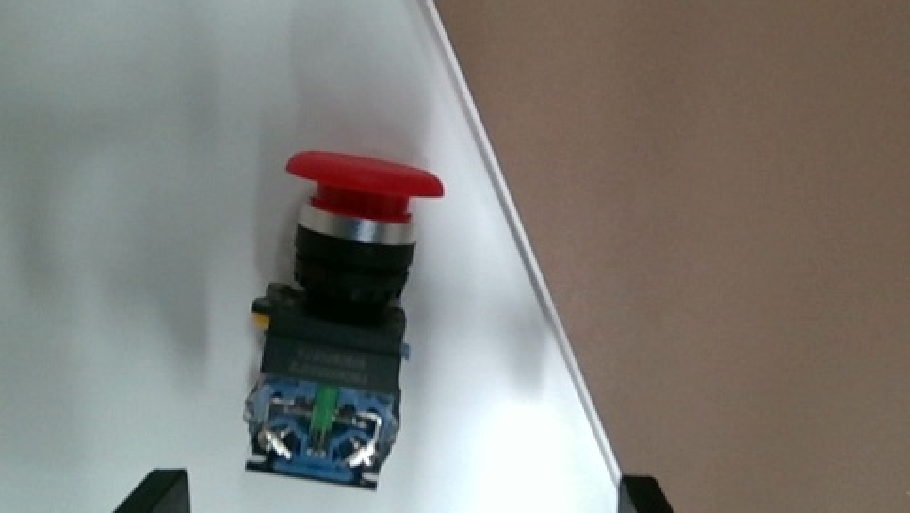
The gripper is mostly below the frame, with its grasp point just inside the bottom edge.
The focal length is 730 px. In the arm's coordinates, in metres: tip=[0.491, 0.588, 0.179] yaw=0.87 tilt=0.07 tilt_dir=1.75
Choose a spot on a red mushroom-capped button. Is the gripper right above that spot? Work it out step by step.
Red mushroom-capped button: at (355, 185)
Spot straight below the gripper: (412, 441)
Error right in the image: about -0.011 m
Error up in the image: about 0.069 m
Image right, in the arm's axes = (cos(yaw), sin(yaw)) = (cos(0.87), sin(0.87)) = (0.645, 0.764)
Image up, in the arm's axes = (-sin(yaw), cos(yaw)) = (-0.764, 0.645)
Move = error right * image right + error up * image up = -0.011 * (0.645, 0.764) + 0.069 * (-0.764, 0.645) = (-0.060, 0.036) m
Target = tip + move = (0.491, 0.588) + (-0.060, 0.036) = (0.431, 0.624) m
Distance to move = sqrt((-0.060)^2 + 0.036^2) = 0.070 m
Lined up (within 0.02 m)? 0.070 >= 0.02, so no
